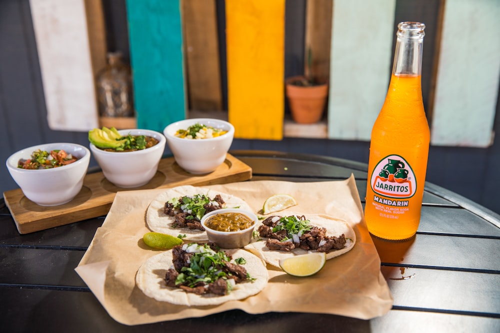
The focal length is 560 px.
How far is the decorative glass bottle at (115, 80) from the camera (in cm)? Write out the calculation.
Endpoints: (112, 52), (116, 117)
Physical size: about 15.1 cm
Size in pixels = sqrt((116 - 112)^2 + (117 - 52)^2) = 65 px
Depth = focal length * physical size / size in pixels = 560 * 15.1 / 65 = 130.1 cm
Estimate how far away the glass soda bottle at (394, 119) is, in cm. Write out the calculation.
Endpoints: (414, 21), (389, 239)
Physical size: about 23.8 cm
Size in pixels = sqrt((414 - 389)^2 + (239 - 21)^2) = 219 px
Depth = focal length * physical size / size in pixels = 560 * 23.8 / 219 = 60.9 cm
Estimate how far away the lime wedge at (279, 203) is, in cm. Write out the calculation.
Endpoints: (261, 210), (296, 201)
Physical size: about 4.6 cm
Size in pixels = sqrt((296 - 261)^2 + (210 - 201)^2) = 36 px
Depth = focal length * physical size / size in pixels = 560 * 4.6 / 36 = 71.6 cm
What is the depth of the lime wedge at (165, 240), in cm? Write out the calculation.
Endpoints: (142, 237), (181, 243)
Physical size: about 4.4 cm
Size in pixels = sqrt((181 - 142)^2 + (243 - 237)^2) = 39 px
Depth = focal length * physical size / size in pixels = 560 * 4.4 / 39 = 63.2 cm
